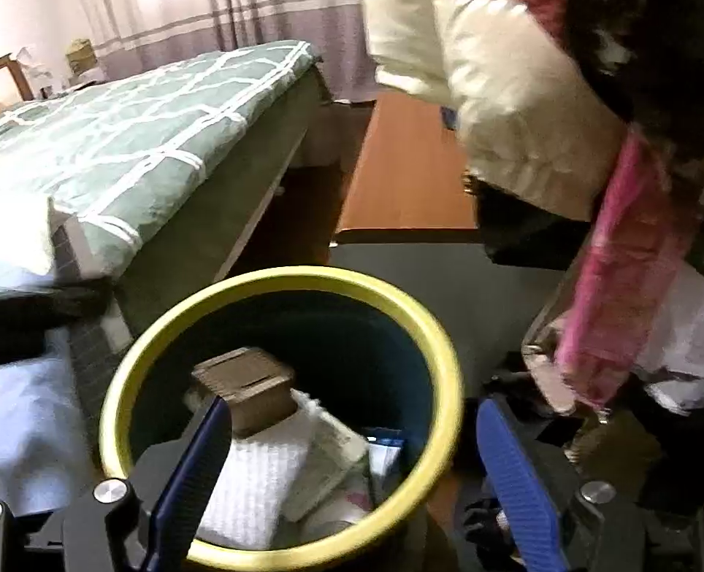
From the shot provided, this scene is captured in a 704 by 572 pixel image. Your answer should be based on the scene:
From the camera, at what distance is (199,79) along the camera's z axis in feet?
5.282

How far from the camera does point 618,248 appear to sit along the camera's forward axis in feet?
0.589

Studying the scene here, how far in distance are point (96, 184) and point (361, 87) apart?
2.191m

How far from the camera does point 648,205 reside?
0.534ft

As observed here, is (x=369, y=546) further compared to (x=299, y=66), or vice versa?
(x=299, y=66)

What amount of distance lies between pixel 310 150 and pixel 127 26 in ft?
6.143

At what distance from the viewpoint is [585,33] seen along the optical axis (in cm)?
14.4

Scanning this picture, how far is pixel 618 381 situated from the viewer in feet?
0.680

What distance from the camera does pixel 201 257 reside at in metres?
1.065

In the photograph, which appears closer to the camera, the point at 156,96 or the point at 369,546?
the point at 369,546

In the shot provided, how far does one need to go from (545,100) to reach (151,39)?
3.391 m

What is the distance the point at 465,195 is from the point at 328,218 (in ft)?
4.122

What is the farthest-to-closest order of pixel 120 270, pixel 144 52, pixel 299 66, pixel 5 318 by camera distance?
pixel 144 52, pixel 299 66, pixel 120 270, pixel 5 318

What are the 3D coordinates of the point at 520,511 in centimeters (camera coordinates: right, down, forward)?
(3.5, 4.6, 7.9)

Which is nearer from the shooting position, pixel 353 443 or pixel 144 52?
pixel 353 443

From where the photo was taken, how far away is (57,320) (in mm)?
141

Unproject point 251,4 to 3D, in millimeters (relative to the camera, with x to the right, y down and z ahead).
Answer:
(-661, -1858, 2497)

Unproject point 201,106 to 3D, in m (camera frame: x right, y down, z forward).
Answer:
(-0.463, -0.556, 1.257)

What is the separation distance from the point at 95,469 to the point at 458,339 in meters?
0.592

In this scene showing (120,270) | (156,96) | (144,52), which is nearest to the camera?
(120,270)

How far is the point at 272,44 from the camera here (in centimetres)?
198.8

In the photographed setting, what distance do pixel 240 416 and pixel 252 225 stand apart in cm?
114.7

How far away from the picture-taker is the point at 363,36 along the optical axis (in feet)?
8.248
